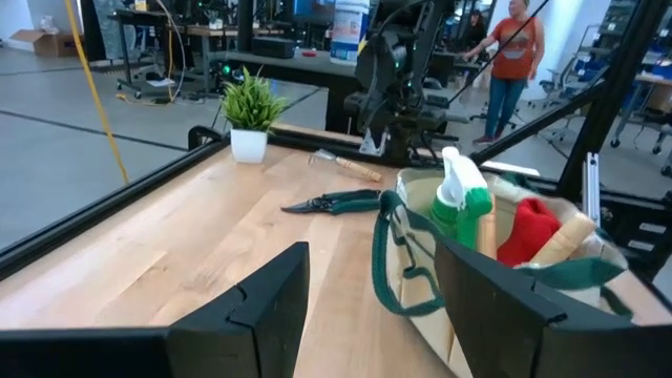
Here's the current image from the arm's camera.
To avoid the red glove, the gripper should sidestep left.
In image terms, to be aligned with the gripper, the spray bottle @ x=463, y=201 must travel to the left.
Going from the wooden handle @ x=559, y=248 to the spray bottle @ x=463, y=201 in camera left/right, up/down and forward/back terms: 78 millimeters left, 35 millimeters up and 18 millimeters back.
